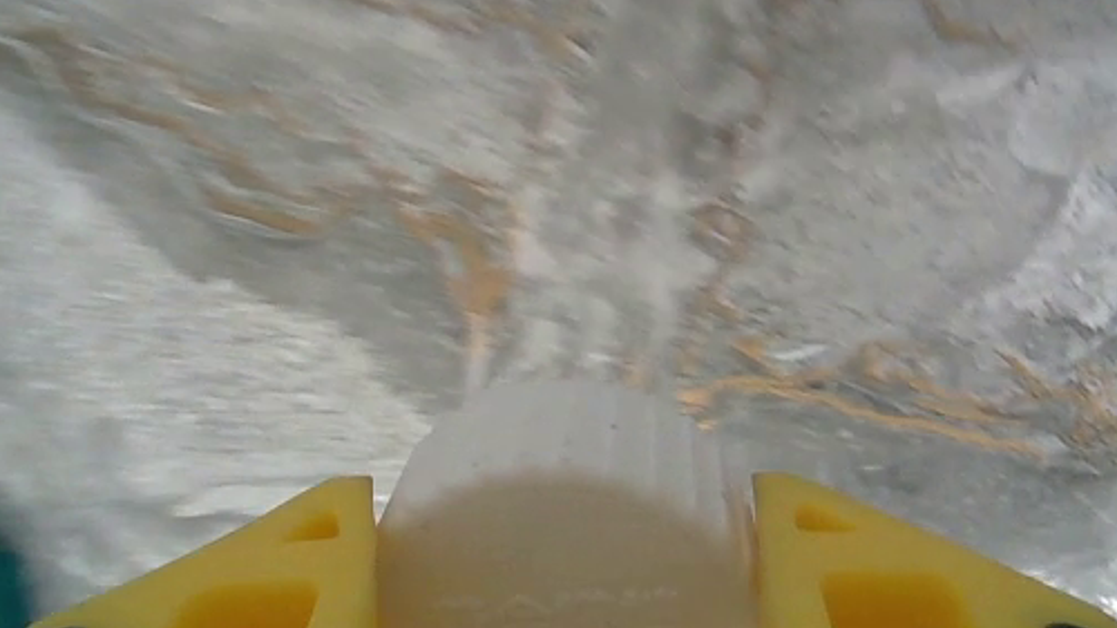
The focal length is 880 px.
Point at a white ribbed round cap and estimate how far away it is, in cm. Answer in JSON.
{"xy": [564, 526], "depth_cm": 7.7}
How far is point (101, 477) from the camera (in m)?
0.204
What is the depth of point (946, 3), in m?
0.152
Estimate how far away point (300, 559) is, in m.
0.074
